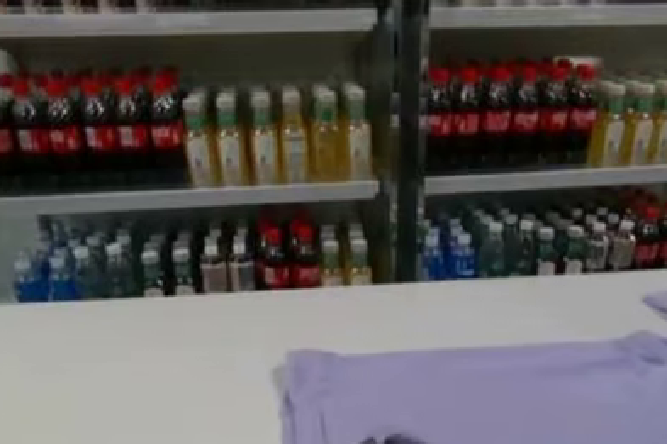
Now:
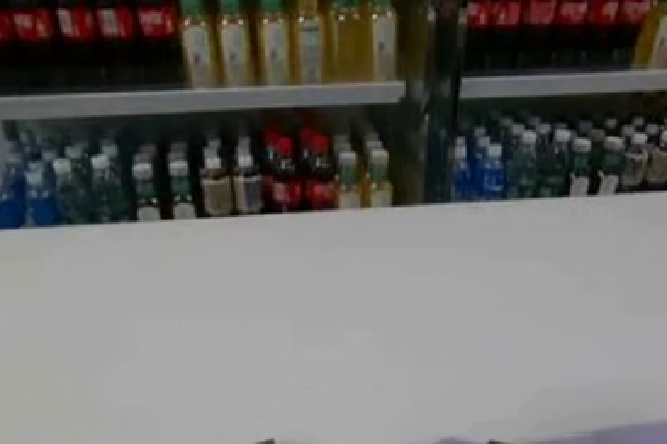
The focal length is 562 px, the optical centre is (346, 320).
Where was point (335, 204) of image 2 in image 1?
[320, 285]
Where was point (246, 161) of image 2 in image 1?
[240, 249]
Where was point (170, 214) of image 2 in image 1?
[173, 294]
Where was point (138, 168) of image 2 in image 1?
[146, 255]
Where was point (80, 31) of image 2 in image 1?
[103, 144]
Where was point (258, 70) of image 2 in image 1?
[251, 173]
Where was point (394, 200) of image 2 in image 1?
[374, 282]
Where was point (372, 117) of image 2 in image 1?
[358, 210]
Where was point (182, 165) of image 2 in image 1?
[184, 252]
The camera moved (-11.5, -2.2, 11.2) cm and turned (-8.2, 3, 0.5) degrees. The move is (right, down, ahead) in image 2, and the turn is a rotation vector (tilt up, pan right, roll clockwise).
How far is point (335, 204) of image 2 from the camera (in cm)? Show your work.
Match in image 1: (320, 285)
Lens distortion: small
With the camera's turn undone = (320, 285) rotated by (8.2, -3, -0.5) degrees = (289, 203)
Disparity in x = 289 - 335 = -46 px
Pixels from centre = 289 - 346 = -57 px
Depth = (focal length * move right - pixels from centre * move ahead) / disparity = (562 * (-11.5) - (-57) * 11.2) / (-46) = (-6463 - (-638.4)) / (-46) = -5824.6 / (-46) = 126.6 cm
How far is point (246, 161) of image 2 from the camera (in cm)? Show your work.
Match in image 1: (240, 249)
Lens distortion: small
With the camera's turn undone = (240, 249) rotated by (8.2, -3, -0.5) degrees = (205, 165)
Disparity in x = 205 - 246 = -41 px
Pixels from centre = 205 - 346 = -141 px
Depth = (focal length * move right - pixels from centre * move ahead) / disparity = (562 * (-11.5) - (-141) * 11.2) / (-41) = (-6463 - (-1579.2)) / (-41) = -4883.8 / (-41) = 119.1 cm
